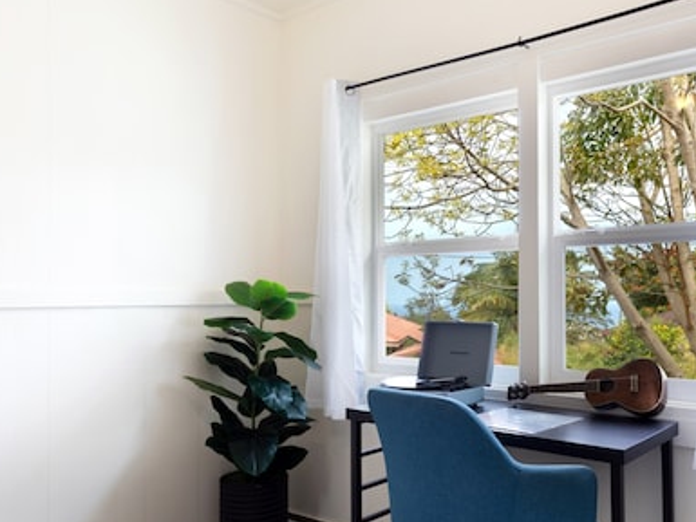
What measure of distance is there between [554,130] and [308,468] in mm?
2092

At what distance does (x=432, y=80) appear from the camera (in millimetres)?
2897

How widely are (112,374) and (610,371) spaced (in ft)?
6.83

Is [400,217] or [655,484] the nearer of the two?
[655,484]

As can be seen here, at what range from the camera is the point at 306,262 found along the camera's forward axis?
11.3 feet

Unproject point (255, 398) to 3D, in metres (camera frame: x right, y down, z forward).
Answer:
(-0.40, 0.62, 2.93)

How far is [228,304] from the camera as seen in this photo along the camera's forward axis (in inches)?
131

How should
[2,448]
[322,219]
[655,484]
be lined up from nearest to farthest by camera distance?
[655,484] → [2,448] → [322,219]

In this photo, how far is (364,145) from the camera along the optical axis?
3.26 metres

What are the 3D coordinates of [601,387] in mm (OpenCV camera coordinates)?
(884, 442, 2121)

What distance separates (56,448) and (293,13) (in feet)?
7.93

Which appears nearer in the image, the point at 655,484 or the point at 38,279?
the point at 655,484

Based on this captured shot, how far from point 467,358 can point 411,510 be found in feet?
2.64

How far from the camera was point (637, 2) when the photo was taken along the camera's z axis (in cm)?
221

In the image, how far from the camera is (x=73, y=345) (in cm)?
280

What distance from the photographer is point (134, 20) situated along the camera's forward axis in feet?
10.1

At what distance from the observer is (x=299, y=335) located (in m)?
3.50

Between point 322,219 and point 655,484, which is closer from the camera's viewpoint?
point 655,484

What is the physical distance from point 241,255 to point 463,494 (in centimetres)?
208

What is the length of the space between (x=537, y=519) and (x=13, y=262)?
7.10ft

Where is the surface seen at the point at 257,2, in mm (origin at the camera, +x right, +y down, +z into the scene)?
(-453, -1345, 3508)

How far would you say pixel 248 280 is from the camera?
3.44m

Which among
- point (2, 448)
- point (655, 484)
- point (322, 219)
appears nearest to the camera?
point (655, 484)
